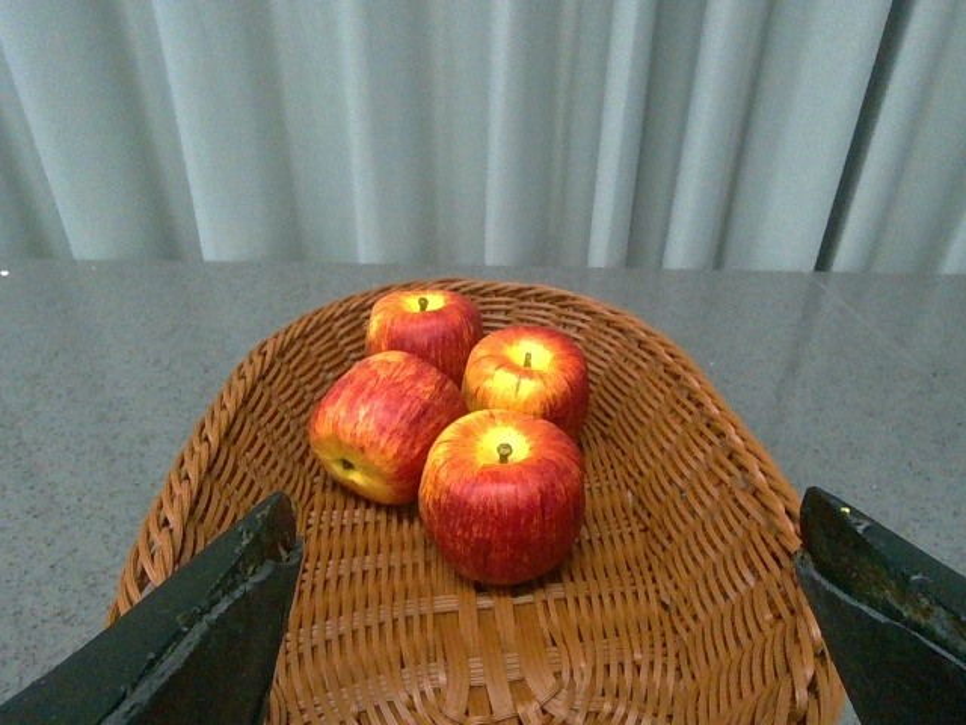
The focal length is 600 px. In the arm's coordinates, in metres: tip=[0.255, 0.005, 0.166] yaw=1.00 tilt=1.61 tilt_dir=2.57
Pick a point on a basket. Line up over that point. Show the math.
Basket: pixel (675, 618)
Where the gripper would land: below the picture
Gap right in the picture ≈ 0.071 m
Gap up in the picture ≈ 0.085 m
Picture right, in the arm's axes = (cos(yaw), sin(yaw)) = (cos(1.00), sin(1.00)) = (0.540, 0.841)
Picture up, in the arm's axes = (-sin(yaw), cos(yaw)) = (-0.841, 0.540)
Move = gap right × picture right + gap up × picture up = 0.071 × (0.540, 0.841) + 0.085 × (-0.841, 0.540) = (-0.033, 0.106) m
New position = tip + move = (0.255, 0.005) + (-0.033, 0.106) = (0.222, 0.111) m
Length of the move = √((-0.033)² + 0.106²) = 0.111 m
Already lined up (within 0.02 m)? 0.111 ≥ 0.02, so no
